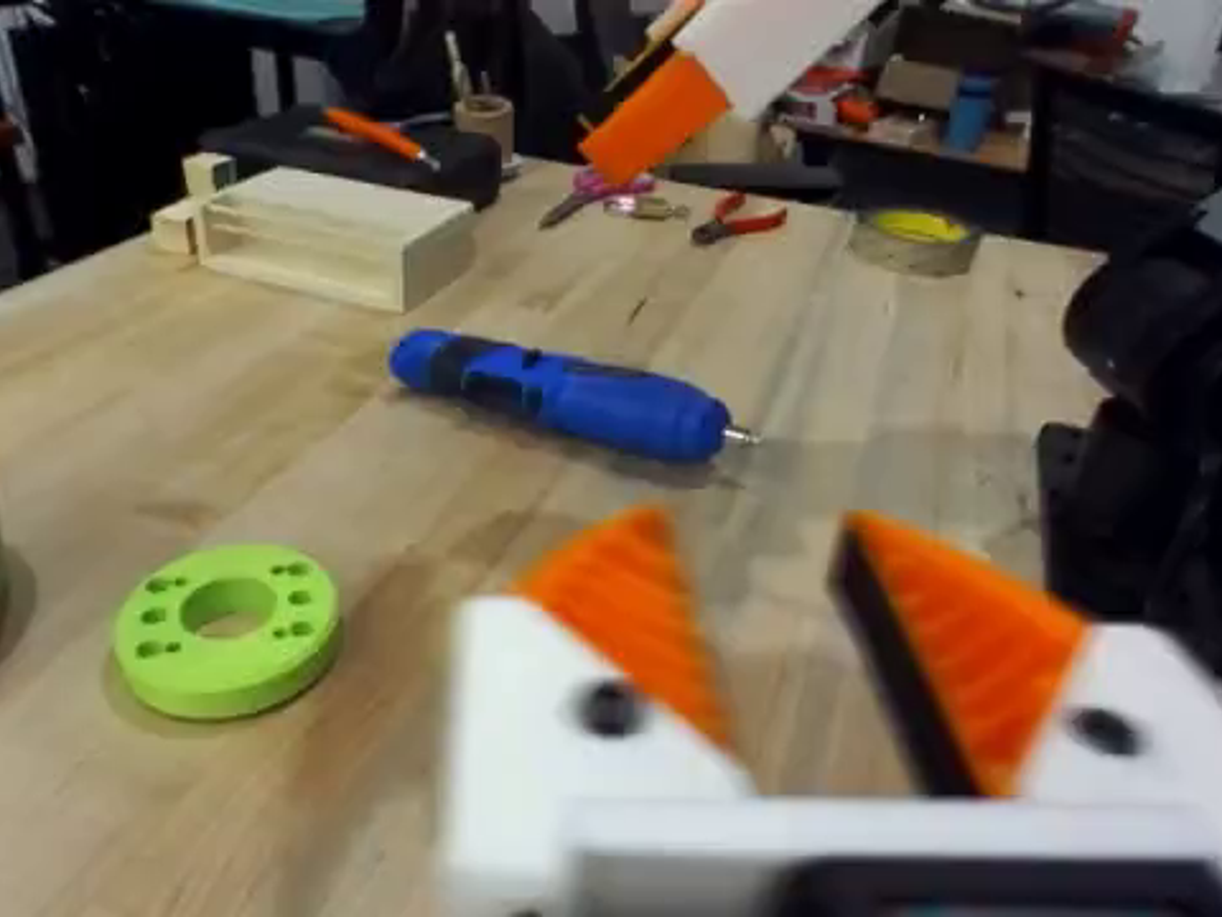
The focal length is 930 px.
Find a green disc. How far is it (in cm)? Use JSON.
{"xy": [227, 620], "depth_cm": 39.4}
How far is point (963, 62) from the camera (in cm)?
224.8
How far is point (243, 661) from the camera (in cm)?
35.3
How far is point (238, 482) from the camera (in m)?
0.486
